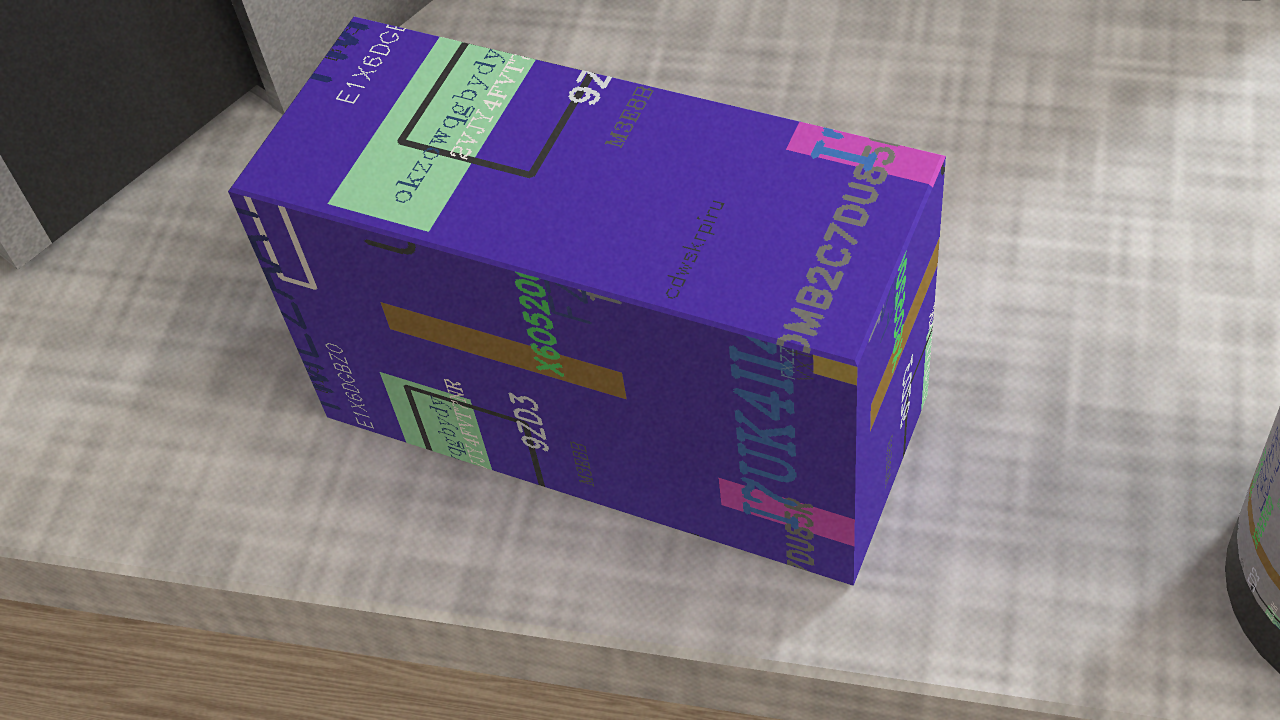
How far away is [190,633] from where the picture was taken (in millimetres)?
1481

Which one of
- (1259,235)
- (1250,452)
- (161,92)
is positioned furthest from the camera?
(161,92)

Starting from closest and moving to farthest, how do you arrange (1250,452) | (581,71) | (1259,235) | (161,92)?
(581,71) → (1250,452) → (1259,235) → (161,92)

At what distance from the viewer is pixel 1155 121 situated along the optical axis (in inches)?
18.55

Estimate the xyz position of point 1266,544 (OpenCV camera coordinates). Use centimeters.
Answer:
(13.2, 3.9, 35.4)

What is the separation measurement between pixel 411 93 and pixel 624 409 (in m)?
0.086

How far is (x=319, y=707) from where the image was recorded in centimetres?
142.8

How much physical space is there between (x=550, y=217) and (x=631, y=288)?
26 millimetres

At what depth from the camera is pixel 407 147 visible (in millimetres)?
367

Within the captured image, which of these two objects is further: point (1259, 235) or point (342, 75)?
point (1259, 235)

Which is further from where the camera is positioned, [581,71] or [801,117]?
[801,117]

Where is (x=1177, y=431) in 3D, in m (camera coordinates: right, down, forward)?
(0.132, 0.018, 0.411)

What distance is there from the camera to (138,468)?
1.425 feet

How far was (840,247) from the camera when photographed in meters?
0.340

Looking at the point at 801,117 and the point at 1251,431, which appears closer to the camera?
the point at 1251,431

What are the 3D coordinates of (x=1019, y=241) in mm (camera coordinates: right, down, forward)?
(102, -32, 451)

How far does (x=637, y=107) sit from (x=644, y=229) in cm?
3.5

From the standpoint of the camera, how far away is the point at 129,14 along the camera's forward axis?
45.5 centimetres

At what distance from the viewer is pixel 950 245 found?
0.452 m

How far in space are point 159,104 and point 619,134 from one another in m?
0.178

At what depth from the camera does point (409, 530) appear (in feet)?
1.364

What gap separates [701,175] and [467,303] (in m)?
0.058
